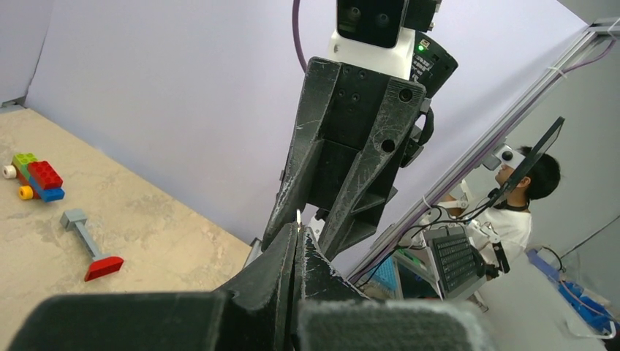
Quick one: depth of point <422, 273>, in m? Depth: 1.445 meters.
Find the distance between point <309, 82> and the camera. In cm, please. It's about 19.9 centimeters away.
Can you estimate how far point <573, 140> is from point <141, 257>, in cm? ~287.8 centimeters
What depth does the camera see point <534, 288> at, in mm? About 2496 millimeters from the camera.
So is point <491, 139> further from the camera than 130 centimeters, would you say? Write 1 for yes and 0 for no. 0
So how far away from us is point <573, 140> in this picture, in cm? Maybe 232.7 centimeters.
